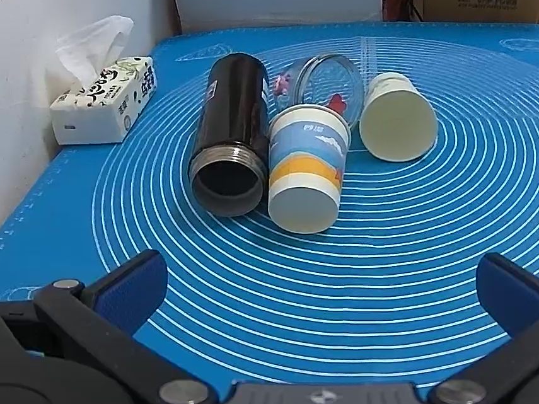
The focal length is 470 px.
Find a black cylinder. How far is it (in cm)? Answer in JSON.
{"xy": [229, 159], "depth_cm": 33.7}
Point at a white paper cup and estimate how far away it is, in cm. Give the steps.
Location: (398, 125)
Endpoints: (363, 110), (438, 127)
Size in the image = sqrt((438 - 363)^2 + (127 - 110)^2) = 77 px
Actual size ≈ 6.7 cm
Distance from the camera = focal length * actual size / size in the image = 470 * 6.7 / 77 = 40.9 cm
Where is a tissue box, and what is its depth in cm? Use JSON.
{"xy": [100, 114], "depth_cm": 45.6}
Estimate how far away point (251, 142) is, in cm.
36.2
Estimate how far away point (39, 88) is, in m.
0.453
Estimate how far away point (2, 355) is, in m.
0.058
